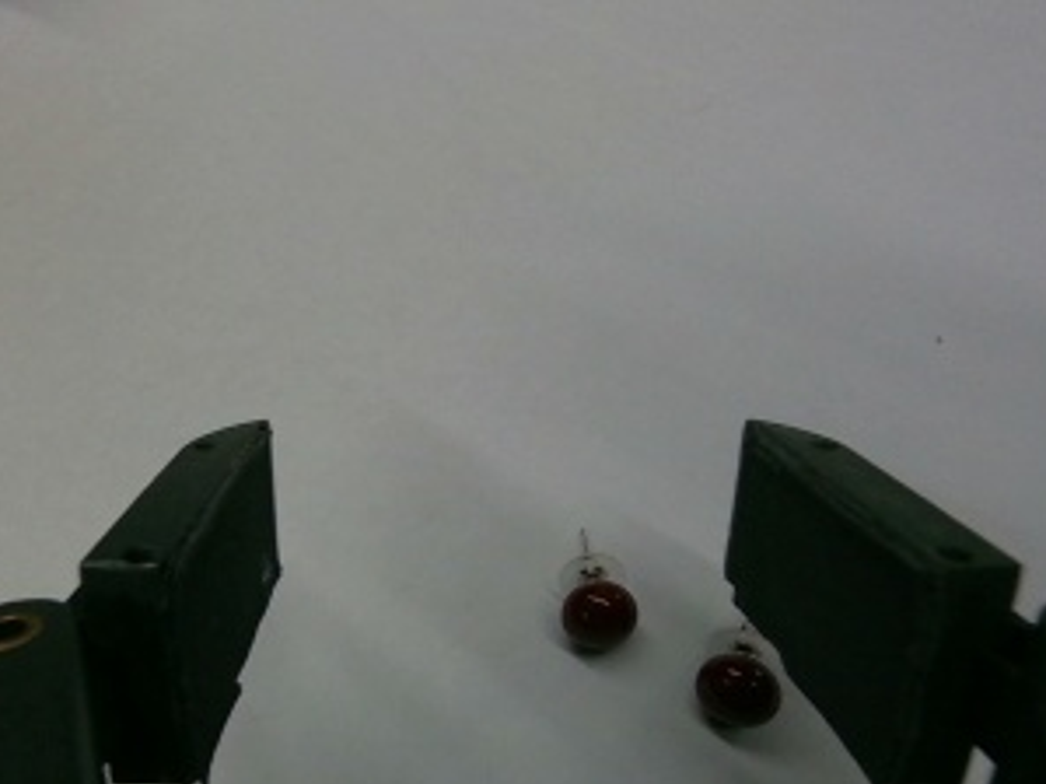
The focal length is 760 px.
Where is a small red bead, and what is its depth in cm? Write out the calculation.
Pixel: (599, 610)
Endpoints: (564, 616), (634, 616)
Size in pixels = 634 - 564 = 70 px
Actual size ≈ 1.1 cm
Depth = focal length × actual size / size in pixels = 760 × 1.1 / 70 = 11.9 cm
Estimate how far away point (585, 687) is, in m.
0.117
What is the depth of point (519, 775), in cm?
11.1
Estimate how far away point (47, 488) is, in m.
0.151
